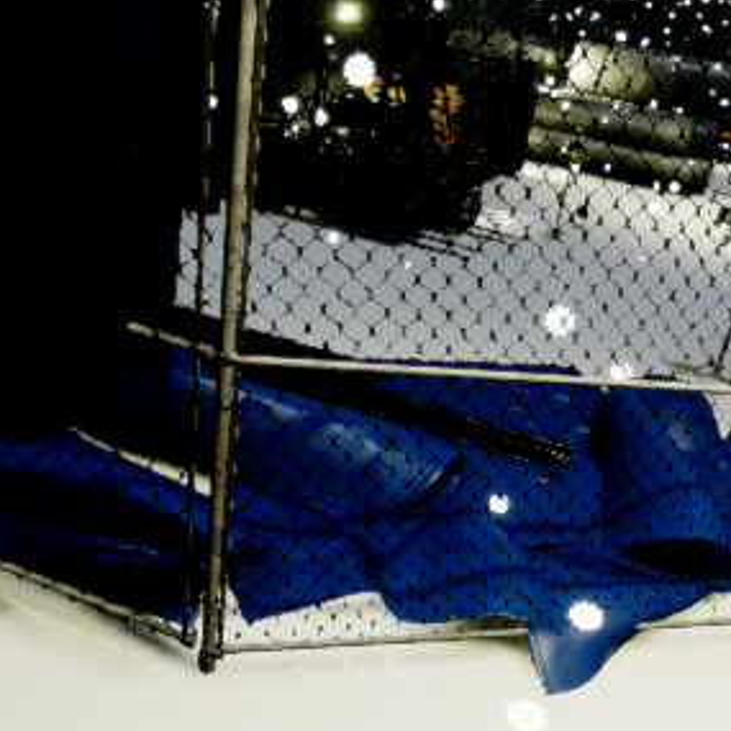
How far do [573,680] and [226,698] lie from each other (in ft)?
5.47

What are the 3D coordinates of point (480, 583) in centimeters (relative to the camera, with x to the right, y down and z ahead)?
(62, 118, 420)

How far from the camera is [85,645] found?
12.4ft

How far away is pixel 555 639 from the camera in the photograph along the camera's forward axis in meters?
3.94

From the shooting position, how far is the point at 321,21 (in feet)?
49.7

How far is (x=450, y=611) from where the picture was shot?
4051 mm

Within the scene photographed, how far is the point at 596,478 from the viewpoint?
5770mm

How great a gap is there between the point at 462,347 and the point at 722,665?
4777 millimetres

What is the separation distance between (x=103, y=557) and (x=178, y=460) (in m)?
1.32

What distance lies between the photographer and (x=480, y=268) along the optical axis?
466 inches

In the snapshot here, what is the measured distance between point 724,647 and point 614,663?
742 millimetres

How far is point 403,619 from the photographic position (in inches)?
160

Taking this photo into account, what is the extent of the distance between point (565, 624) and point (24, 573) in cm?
265

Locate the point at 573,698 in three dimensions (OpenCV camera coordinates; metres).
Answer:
(1.02, 1.65, 3.77)

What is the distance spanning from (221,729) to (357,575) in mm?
1311

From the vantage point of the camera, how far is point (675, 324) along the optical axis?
10.7m

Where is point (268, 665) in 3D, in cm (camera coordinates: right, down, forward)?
(-45, 143, 377)

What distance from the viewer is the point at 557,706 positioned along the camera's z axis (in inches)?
147
